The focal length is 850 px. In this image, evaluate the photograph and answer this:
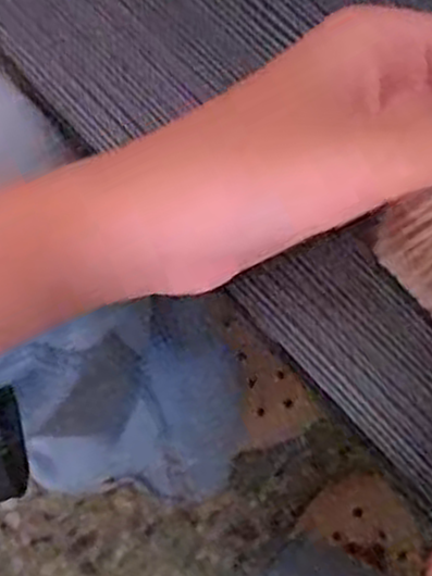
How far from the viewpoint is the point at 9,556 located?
709 mm

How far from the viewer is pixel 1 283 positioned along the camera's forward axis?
221mm

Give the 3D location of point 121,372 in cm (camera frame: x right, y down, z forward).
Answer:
(-5.6, 4.8, 50.0)

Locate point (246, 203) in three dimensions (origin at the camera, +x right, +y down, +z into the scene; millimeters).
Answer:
(7, -21, 206)

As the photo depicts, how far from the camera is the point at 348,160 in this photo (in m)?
0.20

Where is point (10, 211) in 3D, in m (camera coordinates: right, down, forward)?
(-0.054, -0.020, 0.219)

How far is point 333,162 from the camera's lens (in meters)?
0.20

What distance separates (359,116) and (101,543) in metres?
0.58

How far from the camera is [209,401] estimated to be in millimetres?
585

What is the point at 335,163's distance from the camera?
0.20m

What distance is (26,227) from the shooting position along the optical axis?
0.716ft

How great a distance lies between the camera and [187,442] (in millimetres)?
643

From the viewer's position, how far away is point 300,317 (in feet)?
0.96
